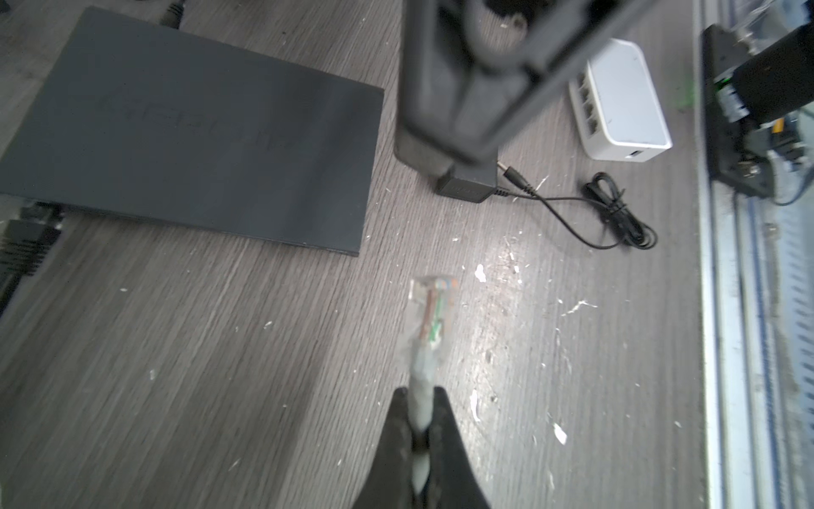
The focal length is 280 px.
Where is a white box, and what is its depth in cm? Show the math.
Location: (614, 99)
Endpoints: (575, 116), (655, 91)
Apparent size = sqrt((655 - 575)^2 + (116 - 91)^2) = 84 px
Actual size: about 8.0 cm
Distance from the camera = focal length * actual size / apparent size = 280 * 8.0 / 84 = 26.7 cm
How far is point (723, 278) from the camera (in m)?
0.249
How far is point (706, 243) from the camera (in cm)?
25.6
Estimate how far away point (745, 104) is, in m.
0.286
